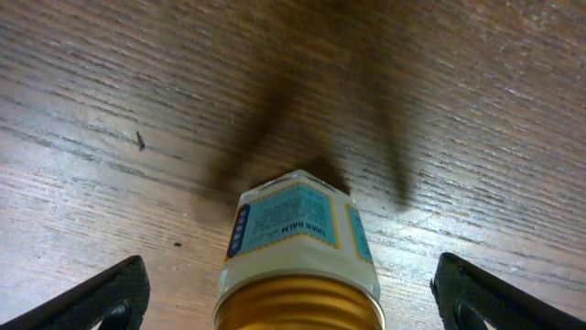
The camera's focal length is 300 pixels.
Q: Figure out the distance from the fingertips to the small jar @ (299, 280). Roughly is fine.
A: About 4 cm.
